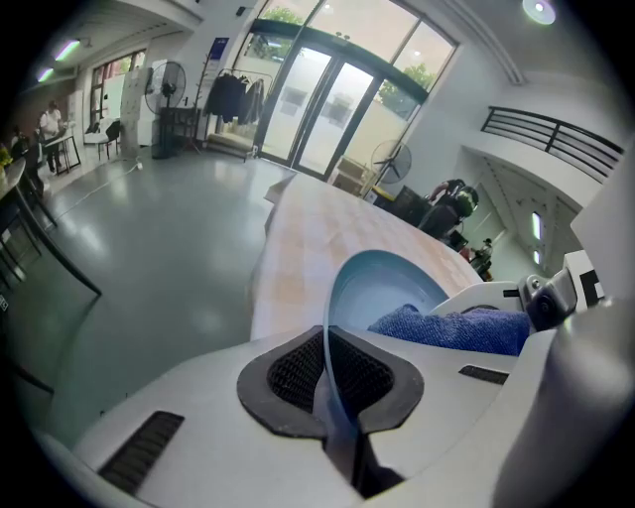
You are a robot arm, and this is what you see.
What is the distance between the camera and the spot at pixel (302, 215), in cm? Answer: 26.2 cm
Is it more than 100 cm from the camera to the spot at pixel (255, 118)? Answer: Yes
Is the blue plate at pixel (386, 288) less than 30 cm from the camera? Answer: Yes
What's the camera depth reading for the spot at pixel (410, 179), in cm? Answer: 261.4 cm
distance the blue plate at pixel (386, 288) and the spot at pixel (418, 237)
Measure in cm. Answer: 47.5 cm
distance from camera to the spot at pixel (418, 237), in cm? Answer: 52.3 cm
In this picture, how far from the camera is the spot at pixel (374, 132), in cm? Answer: 237.5 cm
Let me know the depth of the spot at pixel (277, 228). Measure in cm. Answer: 20.9 cm
